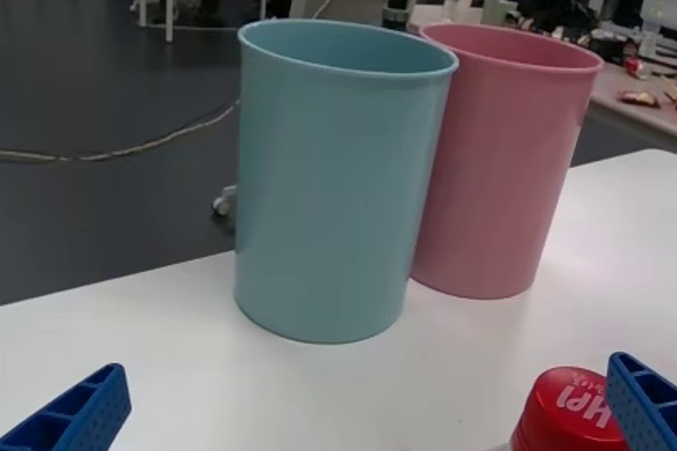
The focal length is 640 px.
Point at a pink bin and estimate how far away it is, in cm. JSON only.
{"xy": [510, 131], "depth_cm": 51.7}
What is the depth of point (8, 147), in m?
2.831
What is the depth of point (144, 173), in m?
2.817
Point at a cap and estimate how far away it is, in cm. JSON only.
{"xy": [567, 433], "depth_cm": 16.4}
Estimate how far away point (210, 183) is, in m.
2.796
